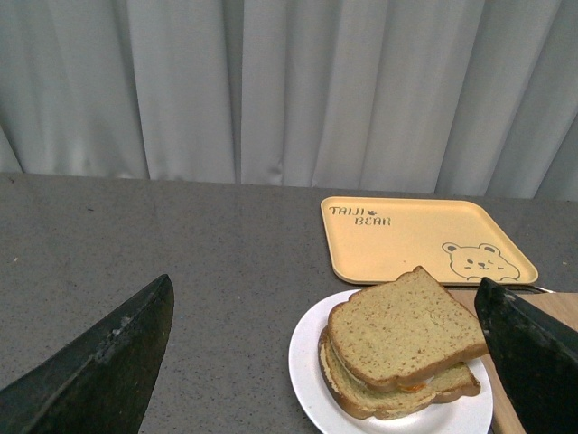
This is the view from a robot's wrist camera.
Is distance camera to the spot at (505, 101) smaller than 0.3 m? no
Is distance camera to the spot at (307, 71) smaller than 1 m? yes
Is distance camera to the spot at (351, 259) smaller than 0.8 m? yes
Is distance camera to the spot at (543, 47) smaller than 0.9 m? yes
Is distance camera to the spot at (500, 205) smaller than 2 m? yes
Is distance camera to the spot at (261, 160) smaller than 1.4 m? yes
